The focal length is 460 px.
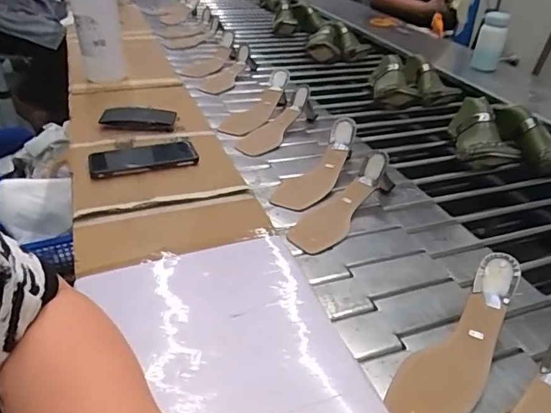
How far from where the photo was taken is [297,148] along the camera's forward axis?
959 millimetres

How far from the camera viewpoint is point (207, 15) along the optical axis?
1.741m

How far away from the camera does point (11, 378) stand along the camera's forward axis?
0.270m

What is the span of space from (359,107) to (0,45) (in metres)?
1.492

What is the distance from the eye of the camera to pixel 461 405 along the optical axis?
444 millimetres

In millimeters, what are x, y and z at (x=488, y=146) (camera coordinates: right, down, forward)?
(418, -118, 895)

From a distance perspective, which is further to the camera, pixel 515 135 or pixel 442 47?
pixel 442 47

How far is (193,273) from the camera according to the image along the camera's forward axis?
0.539 metres

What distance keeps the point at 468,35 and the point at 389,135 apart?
1341 mm

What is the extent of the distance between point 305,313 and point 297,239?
18.7cm

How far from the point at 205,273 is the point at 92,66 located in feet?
2.357

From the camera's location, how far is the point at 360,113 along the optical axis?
3.912 feet

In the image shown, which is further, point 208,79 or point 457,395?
point 208,79

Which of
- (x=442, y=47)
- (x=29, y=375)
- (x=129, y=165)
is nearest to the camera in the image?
(x=29, y=375)

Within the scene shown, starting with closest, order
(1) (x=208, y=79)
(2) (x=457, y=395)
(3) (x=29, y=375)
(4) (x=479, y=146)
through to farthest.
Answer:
(3) (x=29, y=375), (2) (x=457, y=395), (4) (x=479, y=146), (1) (x=208, y=79)

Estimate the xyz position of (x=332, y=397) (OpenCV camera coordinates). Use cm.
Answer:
(5.2, 17.2, 41.0)

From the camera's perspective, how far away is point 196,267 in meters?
0.546

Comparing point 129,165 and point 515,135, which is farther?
point 515,135

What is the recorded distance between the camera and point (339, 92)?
1.294 metres

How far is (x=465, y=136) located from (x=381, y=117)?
0.266 m

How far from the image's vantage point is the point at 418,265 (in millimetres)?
636

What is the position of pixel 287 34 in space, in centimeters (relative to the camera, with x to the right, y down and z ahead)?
(4.5, -64.2, 175.3)

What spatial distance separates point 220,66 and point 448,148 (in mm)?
684
